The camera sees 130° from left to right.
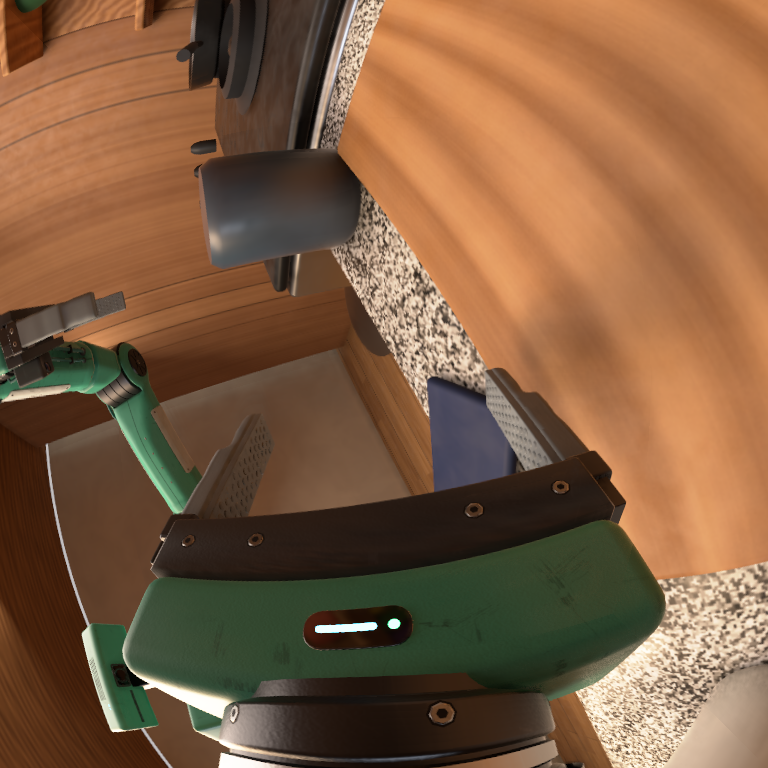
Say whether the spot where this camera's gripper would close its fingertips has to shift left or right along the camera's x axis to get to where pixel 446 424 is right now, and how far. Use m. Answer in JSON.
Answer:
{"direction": "right", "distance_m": 0.053}

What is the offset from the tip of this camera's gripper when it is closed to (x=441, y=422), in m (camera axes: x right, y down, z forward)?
(0.050, 0.018, 0.099)

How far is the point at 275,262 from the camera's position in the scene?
0.472 m

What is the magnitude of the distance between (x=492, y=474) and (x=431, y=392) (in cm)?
7.9

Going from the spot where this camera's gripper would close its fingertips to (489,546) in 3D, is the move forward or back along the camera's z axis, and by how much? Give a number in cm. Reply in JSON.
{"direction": "back", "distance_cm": 10.6}

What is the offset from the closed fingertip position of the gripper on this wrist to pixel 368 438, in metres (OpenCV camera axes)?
(-0.123, 0.437, 2.610)

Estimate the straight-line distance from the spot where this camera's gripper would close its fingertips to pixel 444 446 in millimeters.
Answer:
124

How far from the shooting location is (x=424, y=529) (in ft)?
0.217

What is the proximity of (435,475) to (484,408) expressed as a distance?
10.6 centimetres

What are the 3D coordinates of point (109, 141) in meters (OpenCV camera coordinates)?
(-0.958, -0.847, 0.686)

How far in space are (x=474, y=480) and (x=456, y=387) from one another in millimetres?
73

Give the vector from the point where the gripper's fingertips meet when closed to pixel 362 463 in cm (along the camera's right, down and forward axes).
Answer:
(-16.7, 62.2, 249.2)

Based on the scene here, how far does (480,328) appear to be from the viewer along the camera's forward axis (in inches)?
7.42

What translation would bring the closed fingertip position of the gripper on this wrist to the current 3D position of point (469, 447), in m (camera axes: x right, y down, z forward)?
(0.067, 0.034, 0.076)

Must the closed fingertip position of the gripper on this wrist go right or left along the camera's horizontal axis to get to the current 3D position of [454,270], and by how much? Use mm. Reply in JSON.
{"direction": "right", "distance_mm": 47}

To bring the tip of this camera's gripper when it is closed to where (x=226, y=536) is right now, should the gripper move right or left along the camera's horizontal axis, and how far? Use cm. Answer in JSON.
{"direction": "left", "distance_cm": 3.4}

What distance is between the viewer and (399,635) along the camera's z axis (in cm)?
4.4

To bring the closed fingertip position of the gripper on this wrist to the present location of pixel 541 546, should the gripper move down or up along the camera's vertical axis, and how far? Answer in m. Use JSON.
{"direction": "down", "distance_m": 0.018}

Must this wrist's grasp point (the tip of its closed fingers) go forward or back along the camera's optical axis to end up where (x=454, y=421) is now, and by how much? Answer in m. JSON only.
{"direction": "forward", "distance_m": 0.084}

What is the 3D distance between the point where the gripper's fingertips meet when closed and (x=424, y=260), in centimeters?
10.9
